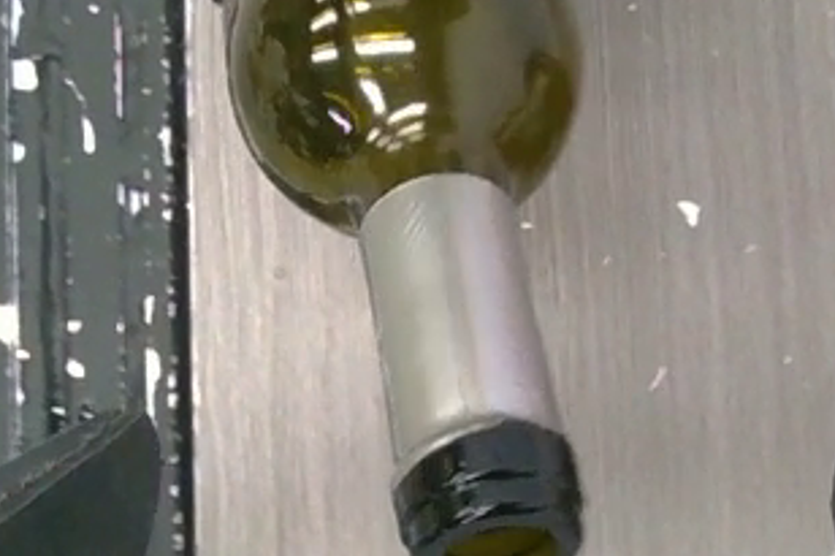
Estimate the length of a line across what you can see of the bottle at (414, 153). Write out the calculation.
Physical size ≈ 5.9 cm
Endpoints: (286, 193), (576, 104)
Apparent size = √((576 − 286)² + (193 − 104)²) = 303 px
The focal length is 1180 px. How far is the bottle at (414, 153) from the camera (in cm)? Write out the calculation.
Depth = focal length × physical size ÷ apparent size = 1180 × 5.9 ÷ 303 = 23.0 cm
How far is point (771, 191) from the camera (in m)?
0.454
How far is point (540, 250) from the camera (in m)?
0.449
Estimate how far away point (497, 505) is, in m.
0.170
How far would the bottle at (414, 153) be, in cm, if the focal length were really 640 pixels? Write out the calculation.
Depth = focal length × physical size ÷ apparent size = 640 × 5.9 ÷ 303 = 12.5 cm
